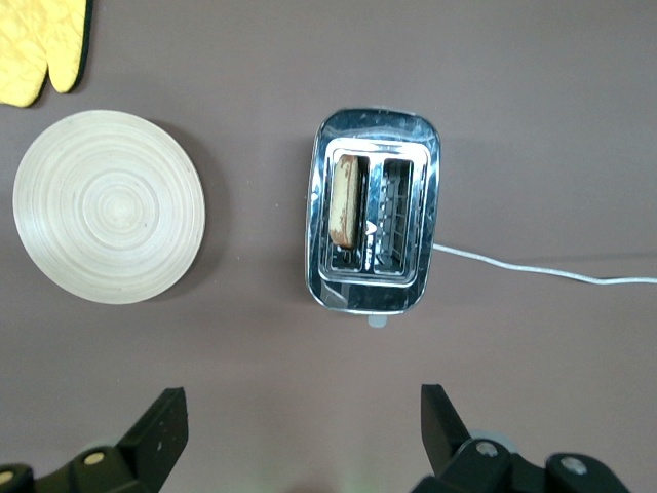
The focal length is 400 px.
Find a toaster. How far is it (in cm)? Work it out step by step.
Position in the image: (375, 166)
Edge pixels: (364, 313), (379, 109)
Size in the image = sqrt((379 - 364)**2 + (313 - 109)**2) = 205 px
Physical size ~ 24.5 cm
Distance from the camera = focal length * physical size / size in the image = 400 * 24.5 / 205 = 47.8 cm
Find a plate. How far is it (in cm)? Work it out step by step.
Position in the image: (110, 207)
Edge pixels: (109, 111), (109, 303)
Size in the image = 303 - 111 = 192 px
Physical size ~ 30.2 cm
Distance from the camera = focal length * physical size / size in the image = 400 * 30.2 / 192 = 62.9 cm
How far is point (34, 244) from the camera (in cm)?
62.8
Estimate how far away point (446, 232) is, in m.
0.657
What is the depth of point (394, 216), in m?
0.568
